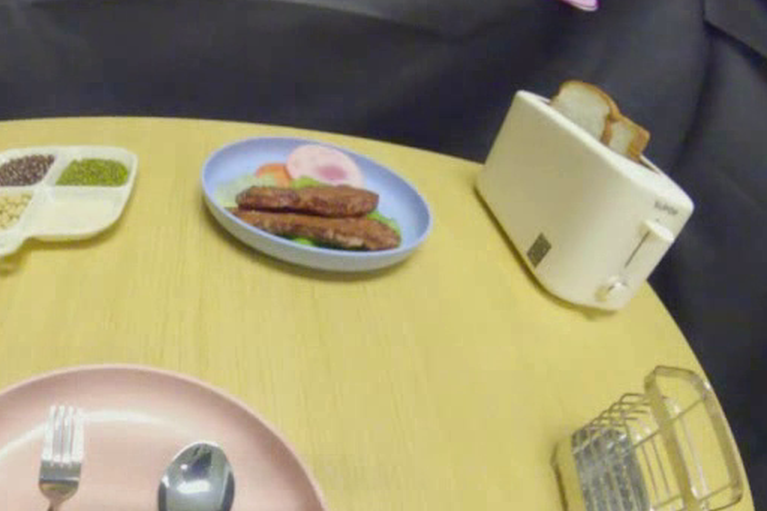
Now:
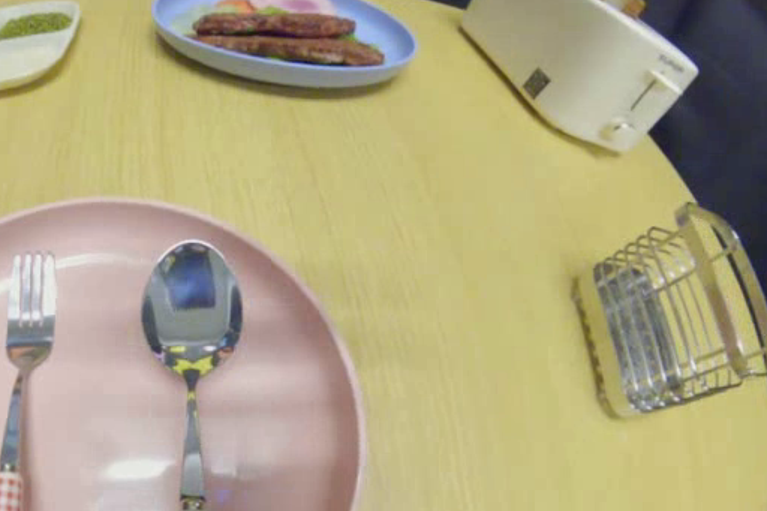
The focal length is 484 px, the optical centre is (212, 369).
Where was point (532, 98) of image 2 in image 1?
[534, 265]
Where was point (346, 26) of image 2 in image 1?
[370, 202]
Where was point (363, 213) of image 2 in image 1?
[364, 393]
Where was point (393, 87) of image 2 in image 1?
[406, 268]
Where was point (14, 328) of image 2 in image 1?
[46, 467]
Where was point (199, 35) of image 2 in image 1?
[240, 210]
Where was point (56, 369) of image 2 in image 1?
[80, 506]
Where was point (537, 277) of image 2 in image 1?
[518, 447]
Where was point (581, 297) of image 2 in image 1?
[559, 462]
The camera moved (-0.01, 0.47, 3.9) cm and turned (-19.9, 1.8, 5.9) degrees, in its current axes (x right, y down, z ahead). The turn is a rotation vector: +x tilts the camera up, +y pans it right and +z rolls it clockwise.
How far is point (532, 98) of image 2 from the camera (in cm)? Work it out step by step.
Same point in image 1: (534, 265)
Lens distortion: too large to triangulate
Estimated depth ≈ 27.4 cm
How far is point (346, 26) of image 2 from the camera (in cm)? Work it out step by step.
Same point in image 1: (370, 202)
Lens distortion: too large to triangulate
Estimated depth ≈ 25.3 cm
